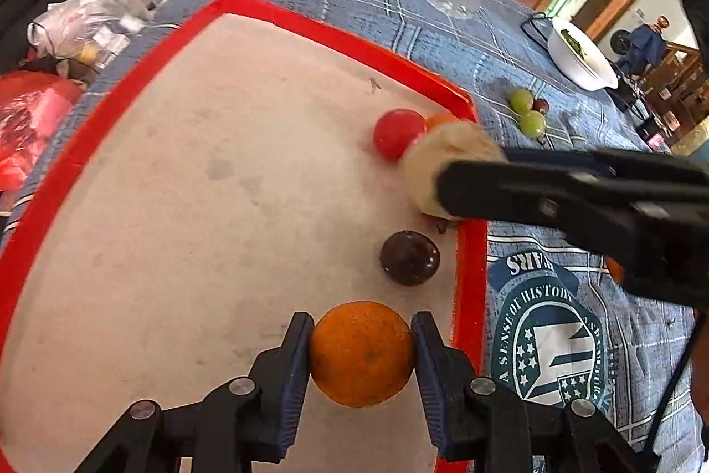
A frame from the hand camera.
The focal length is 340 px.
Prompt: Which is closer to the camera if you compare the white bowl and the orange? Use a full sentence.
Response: The nearer to the camera, of the white bowl and the orange, is the orange.

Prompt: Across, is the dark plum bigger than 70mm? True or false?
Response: False

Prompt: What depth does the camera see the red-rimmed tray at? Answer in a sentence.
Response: The distance between the camera and the red-rimmed tray comes out to 110mm.

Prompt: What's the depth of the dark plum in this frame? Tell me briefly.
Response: Measured from the camera, the dark plum is 159mm away.

